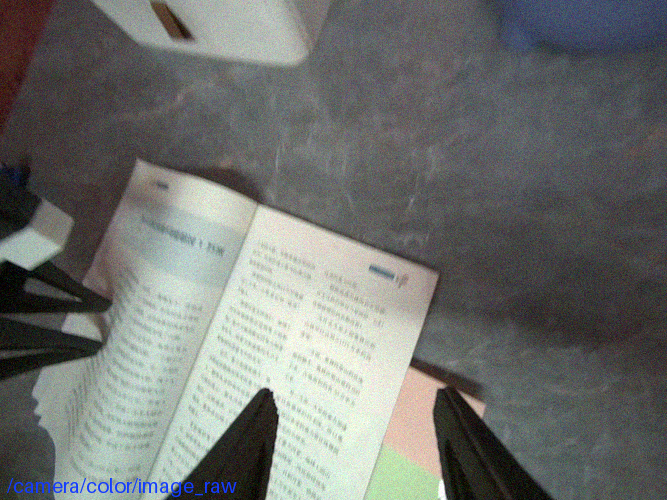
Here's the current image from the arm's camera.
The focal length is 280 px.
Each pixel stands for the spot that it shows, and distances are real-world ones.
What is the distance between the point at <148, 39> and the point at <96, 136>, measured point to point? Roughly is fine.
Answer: I'd say 5 inches.
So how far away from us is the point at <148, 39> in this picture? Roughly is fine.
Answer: Around 14 inches.
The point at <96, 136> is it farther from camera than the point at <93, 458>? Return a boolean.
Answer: true
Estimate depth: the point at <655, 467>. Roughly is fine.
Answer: I'd say 6 inches.
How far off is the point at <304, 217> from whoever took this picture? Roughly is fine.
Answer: About 10 inches.
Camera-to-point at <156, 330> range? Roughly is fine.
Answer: 10 inches.
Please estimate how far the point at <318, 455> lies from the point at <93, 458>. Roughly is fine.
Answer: It's about 7 inches.
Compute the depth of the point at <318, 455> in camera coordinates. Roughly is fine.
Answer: Close to 9 inches.
